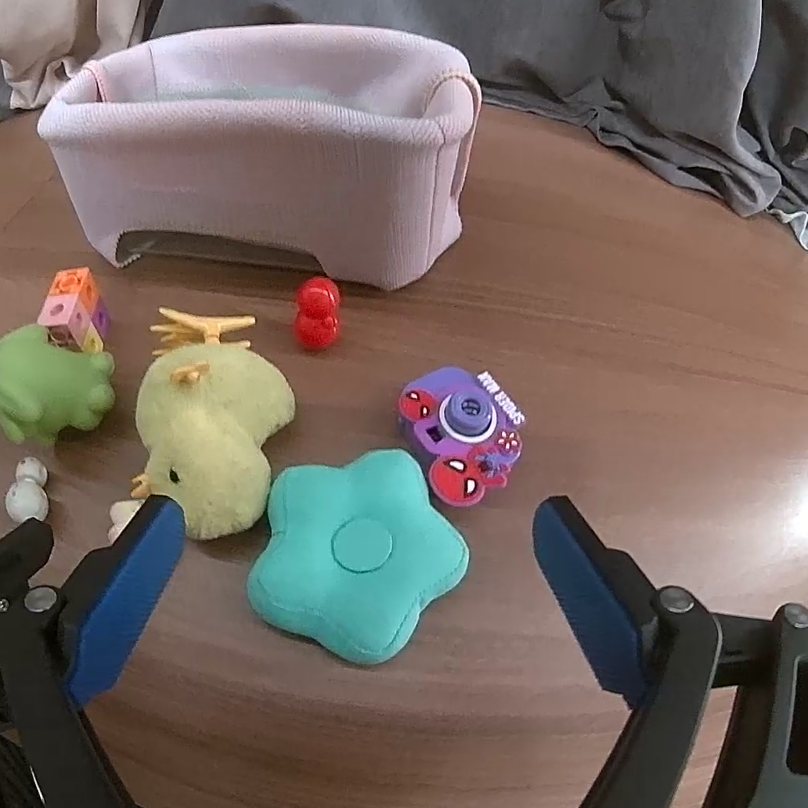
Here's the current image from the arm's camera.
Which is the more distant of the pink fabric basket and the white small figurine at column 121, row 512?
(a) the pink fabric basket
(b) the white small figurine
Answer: a
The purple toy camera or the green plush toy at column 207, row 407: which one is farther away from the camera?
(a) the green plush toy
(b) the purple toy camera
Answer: b
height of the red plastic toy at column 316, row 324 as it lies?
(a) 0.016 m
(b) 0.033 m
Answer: b
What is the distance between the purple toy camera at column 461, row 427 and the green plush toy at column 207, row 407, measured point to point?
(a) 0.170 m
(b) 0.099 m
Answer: b
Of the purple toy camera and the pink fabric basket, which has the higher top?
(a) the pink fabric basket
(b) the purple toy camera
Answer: a
